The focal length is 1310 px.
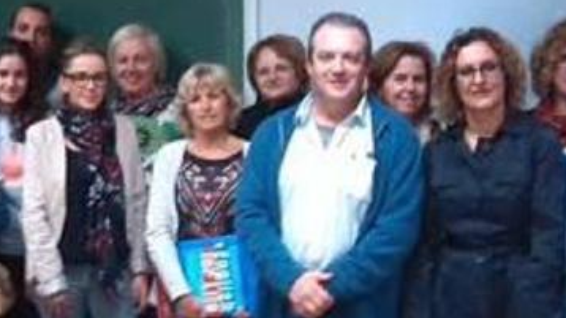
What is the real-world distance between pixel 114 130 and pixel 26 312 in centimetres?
77

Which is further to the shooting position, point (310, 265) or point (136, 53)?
point (136, 53)

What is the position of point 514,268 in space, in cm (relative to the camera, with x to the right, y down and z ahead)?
(58, 28, 339)

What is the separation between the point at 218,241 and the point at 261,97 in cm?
62

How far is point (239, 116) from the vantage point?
4.14m

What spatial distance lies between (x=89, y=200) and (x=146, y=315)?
1.62 ft

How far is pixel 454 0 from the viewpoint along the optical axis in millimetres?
4409

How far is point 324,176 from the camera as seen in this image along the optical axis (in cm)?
352

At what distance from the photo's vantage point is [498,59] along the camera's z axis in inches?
135

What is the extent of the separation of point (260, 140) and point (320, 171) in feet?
0.67

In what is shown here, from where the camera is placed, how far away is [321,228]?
11.5 ft

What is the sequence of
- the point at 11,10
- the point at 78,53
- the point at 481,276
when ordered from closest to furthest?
the point at 481,276 → the point at 78,53 → the point at 11,10

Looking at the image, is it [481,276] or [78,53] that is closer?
[481,276]

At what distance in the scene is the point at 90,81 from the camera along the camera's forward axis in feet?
13.3

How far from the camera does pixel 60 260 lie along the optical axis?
404cm

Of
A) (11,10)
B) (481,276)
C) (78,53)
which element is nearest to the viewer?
(481,276)

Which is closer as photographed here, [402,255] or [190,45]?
[402,255]

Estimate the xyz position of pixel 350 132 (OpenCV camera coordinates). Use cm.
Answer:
(18, -7, 353)

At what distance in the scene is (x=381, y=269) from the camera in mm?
3410

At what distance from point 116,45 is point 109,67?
0.25ft

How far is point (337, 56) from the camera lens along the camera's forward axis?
11.3 ft

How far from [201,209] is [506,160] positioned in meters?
0.93

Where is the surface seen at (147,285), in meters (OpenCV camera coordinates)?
(-0.42, 0.40, 4.09)
